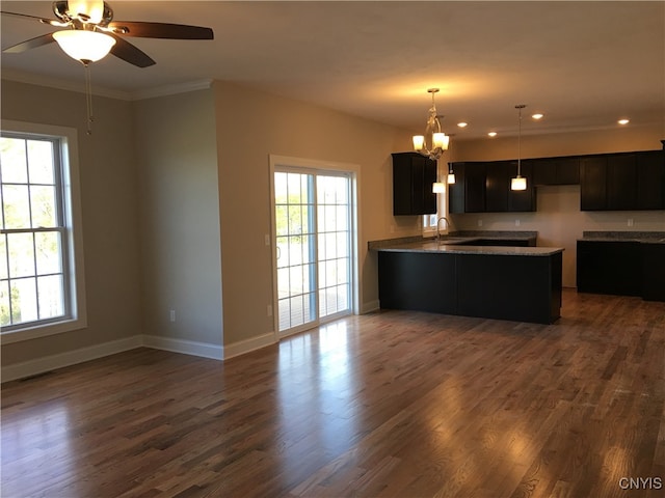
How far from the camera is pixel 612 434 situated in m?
3.22

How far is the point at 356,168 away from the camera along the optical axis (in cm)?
693

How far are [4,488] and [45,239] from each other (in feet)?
8.76

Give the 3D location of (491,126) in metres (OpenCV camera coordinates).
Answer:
(2.44, -1.88, 8.09)

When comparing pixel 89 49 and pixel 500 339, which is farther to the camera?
pixel 500 339

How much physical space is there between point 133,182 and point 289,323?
2271mm

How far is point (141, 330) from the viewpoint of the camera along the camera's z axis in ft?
18.7

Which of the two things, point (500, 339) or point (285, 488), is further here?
point (500, 339)

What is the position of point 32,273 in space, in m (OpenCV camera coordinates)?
(-2.70, 0.22, 4.77)

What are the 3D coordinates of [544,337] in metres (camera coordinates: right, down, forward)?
(2.27, 0.95, 5.64)

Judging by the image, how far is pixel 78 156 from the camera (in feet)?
16.5

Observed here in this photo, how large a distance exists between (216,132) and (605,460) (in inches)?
157

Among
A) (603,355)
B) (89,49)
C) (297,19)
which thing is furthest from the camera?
(603,355)

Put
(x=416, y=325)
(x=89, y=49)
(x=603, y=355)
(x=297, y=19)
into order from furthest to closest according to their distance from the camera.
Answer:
(x=416, y=325)
(x=603, y=355)
(x=297, y=19)
(x=89, y=49)

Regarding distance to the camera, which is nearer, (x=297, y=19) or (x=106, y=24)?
(x=106, y=24)

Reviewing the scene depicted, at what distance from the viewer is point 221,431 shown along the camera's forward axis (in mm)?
3393

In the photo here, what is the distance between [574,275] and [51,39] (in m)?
8.50

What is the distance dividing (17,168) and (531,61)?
453 centimetres

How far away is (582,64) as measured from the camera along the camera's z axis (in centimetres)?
458

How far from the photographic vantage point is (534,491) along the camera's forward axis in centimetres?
259

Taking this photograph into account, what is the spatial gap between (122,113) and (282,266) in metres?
2.29

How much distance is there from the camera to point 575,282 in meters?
8.95

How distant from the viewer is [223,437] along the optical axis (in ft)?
10.8
